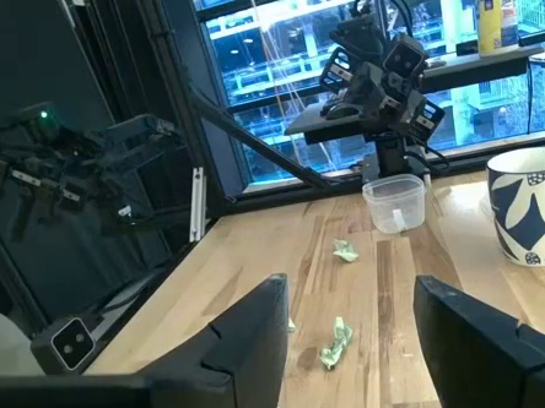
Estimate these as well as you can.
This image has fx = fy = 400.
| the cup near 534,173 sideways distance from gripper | 19 centimeters right. |
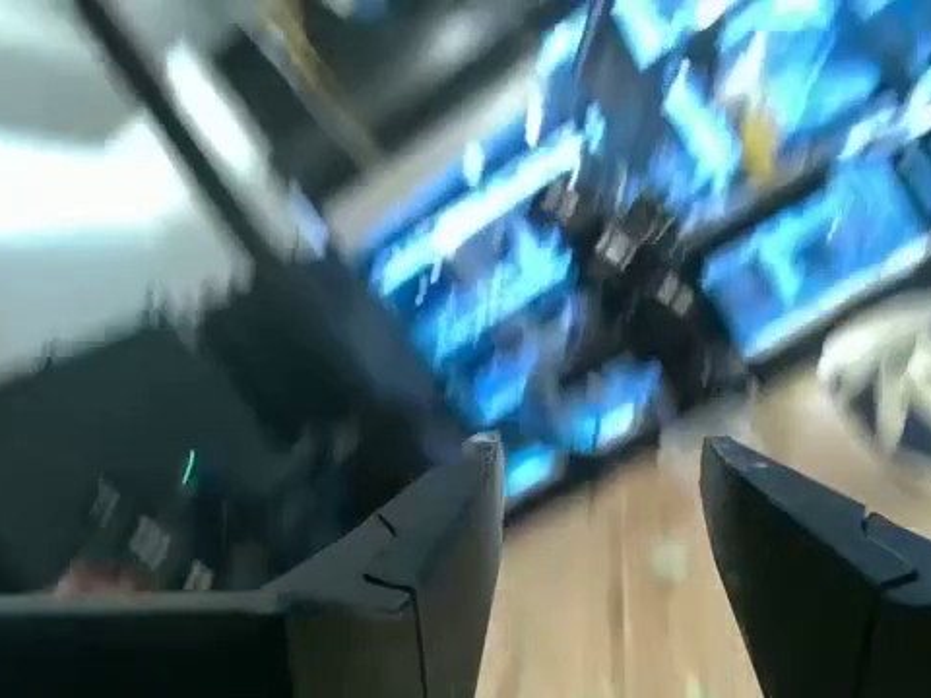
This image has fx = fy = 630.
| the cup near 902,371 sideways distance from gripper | 21 centimeters right. |
